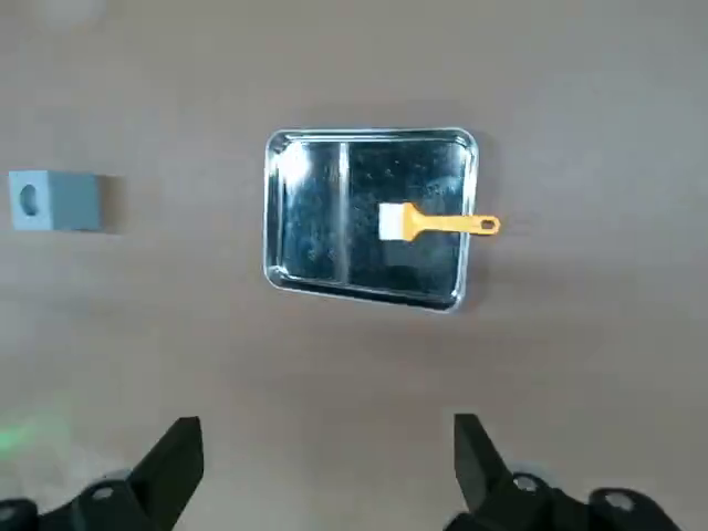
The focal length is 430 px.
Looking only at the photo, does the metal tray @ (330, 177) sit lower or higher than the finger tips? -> Higher
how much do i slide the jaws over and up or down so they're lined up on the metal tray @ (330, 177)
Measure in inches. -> Left by 1.0 inches, then up by 4.8 inches
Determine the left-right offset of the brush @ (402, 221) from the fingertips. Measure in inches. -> Right by 2.4 inches
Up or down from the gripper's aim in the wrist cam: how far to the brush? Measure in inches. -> Up by 2.6 inches
